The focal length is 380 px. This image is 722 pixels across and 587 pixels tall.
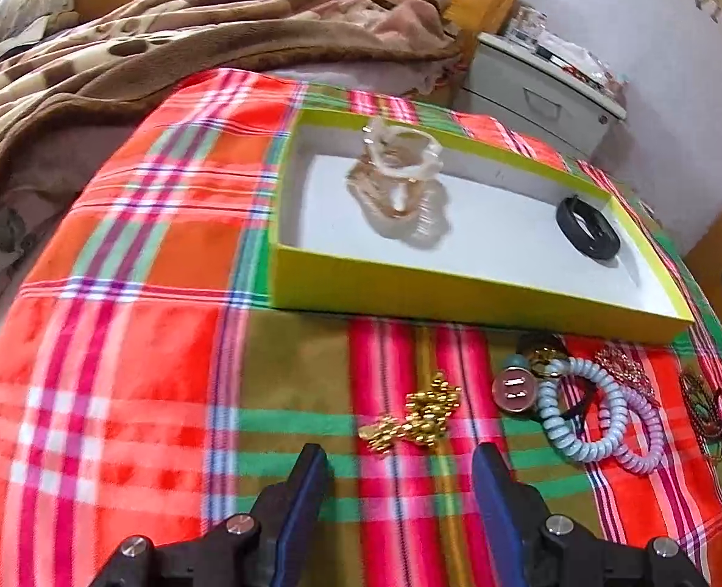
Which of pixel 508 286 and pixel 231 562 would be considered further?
pixel 508 286

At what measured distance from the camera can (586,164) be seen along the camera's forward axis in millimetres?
415

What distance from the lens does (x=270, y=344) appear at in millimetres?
144

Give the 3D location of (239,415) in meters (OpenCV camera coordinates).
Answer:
(-0.044, 0.041, 0.123)

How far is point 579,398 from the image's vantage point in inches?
6.37

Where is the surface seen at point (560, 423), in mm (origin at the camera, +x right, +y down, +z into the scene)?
(87, 54, 139)

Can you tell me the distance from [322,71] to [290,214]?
0.417 metres

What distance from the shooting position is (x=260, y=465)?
0.371ft

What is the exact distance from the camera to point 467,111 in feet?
2.885

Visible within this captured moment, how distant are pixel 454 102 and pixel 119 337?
97.5 cm

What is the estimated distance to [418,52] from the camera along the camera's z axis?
0.613m

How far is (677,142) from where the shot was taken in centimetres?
91.2

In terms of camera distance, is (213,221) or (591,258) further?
(591,258)

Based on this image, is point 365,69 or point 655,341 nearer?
point 655,341

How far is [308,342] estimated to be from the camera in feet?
0.488

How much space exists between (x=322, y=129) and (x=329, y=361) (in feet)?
0.563

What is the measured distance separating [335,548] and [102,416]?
96 millimetres
